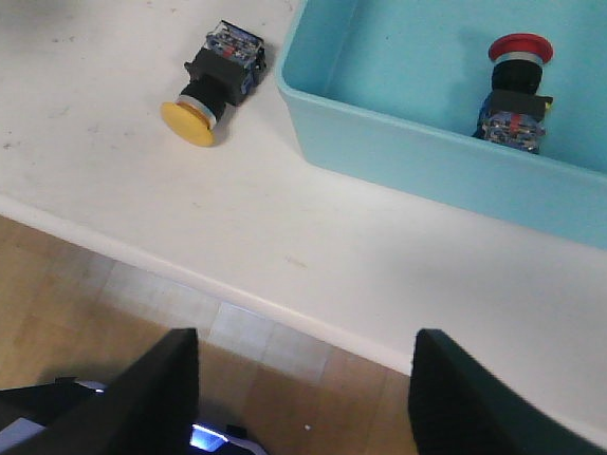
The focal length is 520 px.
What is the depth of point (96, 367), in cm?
103.1
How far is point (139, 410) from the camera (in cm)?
7.9
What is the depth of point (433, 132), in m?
0.24
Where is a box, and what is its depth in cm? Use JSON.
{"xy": [384, 79], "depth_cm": 35.9}
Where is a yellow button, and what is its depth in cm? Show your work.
Pixel: (184, 120)
Opposite edges: (161, 105), (214, 140)
Size in the image = √((214 - 161)² + (140 - 105)²) = 64 px
Real size ≈ 3.8 cm
Depth = focal length · real size / size in the image = 520 · 3.8 / 64 = 30.9 cm
